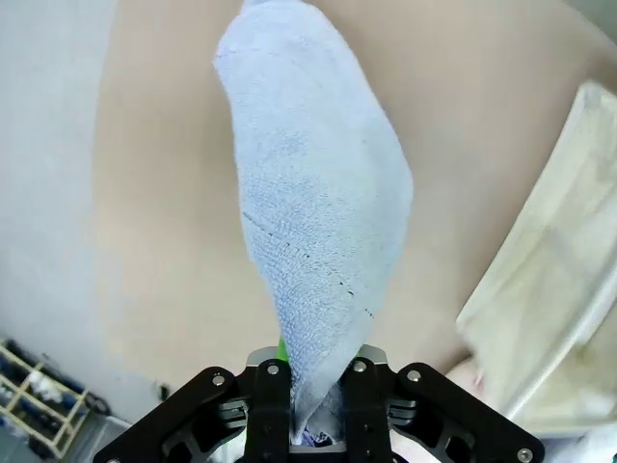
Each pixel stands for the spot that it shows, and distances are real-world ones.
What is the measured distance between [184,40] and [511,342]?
0.351 m

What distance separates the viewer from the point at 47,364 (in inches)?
84.59

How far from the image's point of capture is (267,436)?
0.262ft

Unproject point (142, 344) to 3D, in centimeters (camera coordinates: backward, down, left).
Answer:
(-41.1, 14.4, 21.8)

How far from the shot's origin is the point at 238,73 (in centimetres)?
16.5

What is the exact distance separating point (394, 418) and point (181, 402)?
0.069 meters

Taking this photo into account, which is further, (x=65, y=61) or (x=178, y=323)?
(x=65, y=61)

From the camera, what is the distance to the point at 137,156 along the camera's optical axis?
28.6 centimetres

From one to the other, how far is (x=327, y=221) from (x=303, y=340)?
0.045 m

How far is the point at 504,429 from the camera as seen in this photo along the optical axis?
7.5 cm

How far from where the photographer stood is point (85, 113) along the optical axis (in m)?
1.147

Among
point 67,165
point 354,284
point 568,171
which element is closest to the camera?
point 354,284

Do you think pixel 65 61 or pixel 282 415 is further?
pixel 65 61

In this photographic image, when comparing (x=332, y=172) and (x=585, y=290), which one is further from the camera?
(x=585, y=290)

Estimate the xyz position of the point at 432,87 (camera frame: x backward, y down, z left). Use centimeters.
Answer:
(-23.3, -11.0, -9.3)

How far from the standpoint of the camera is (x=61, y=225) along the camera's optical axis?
1427mm

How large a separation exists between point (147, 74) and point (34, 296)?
7.485 feet

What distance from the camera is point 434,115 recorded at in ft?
0.796

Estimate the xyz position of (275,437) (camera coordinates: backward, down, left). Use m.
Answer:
(-0.080, 0.052, 0.008)

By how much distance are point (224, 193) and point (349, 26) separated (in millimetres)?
170

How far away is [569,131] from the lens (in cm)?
22.4

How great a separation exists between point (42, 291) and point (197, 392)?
228.0cm

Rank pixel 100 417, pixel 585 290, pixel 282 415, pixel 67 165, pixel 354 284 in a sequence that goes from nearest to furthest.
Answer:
pixel 282 415, pixel 354 284, pixel 585 290, pixel 67 165, pixel 100 417
